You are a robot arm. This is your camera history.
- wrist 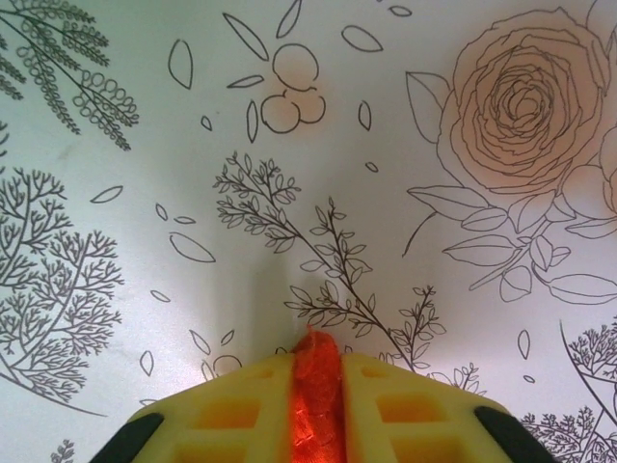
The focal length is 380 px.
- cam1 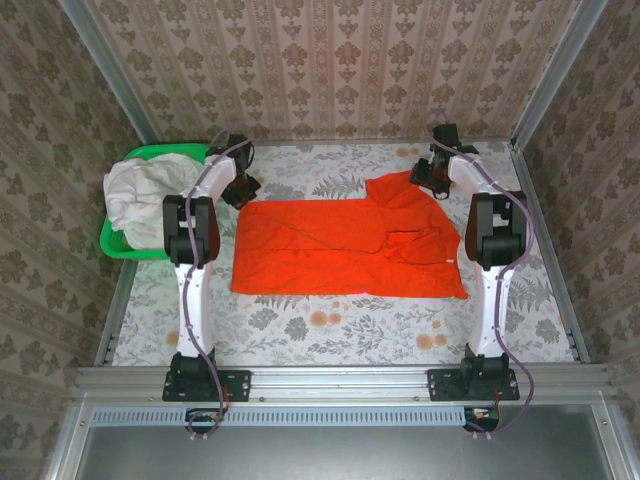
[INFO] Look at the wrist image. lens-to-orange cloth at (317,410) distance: 8.5 cm.
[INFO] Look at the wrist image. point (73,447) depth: 9.7 cm.
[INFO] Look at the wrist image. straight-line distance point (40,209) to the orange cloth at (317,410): 7.5 cm.
